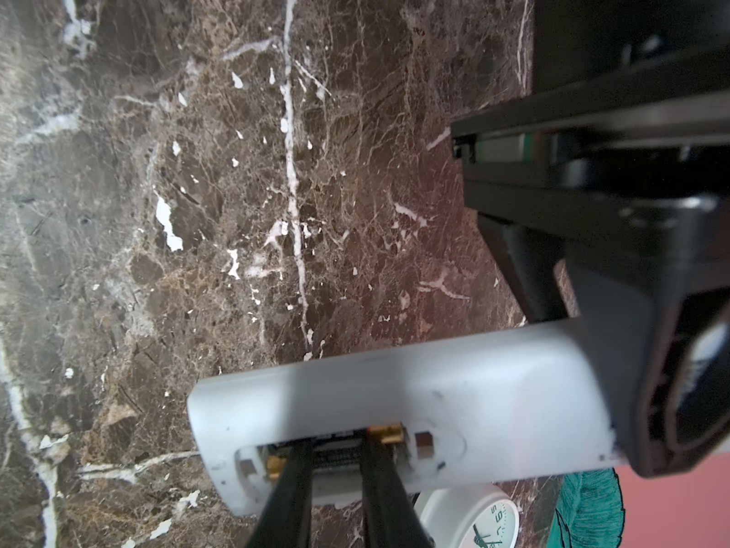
Tell me how much more distant the spot at 366,230 is than the spot at 112,410. Answer in cm. Reply in plain English.
Answer: The camera's distance to the spot at 366,230 is greater than its distance to the spot at 112,410 by 8.0 cm.
What's the as-the-crow-flies distance from the spot at 640,380 to the batteries seen at 338,458? Answer in cm. Reply in plain English.
Answer: The distance of the spot at 640,380 from the batteries seen at 338,458 is about 7.6 cm.
Is the spot at 440,317 more distant from the camera than 43 cm?
Answer: Nope.
Looking at this photo, what's the depth of the batteries seen at 338,458? Answer in cm. Reply in plain English.
Answer: From where the picture was taken, the batteries seen at 338,458 is about 9.1 cm away.
Compare the spot at 509,241 with the spot at 640,380: which one is closer to the camera? Reply in plain English.
Answer: Of the spot at 640,380 and the spot at 509,241, the one nearer the lens is the spot at 640,380.
Estimate the camera's range to the spot at 88,134. Answer in cm. Reply in plain English.
Answer: Along the camera's viewing axis, the spot at 88,134 is 15.2 cm out.
So how far is the spot at 88,134 from the spot at 509,241? Answer in cm. Reply in plain English.
Answer: The distance separating the spot at 88,134 and the spot at 509,241 is roughly 20.7 cm.
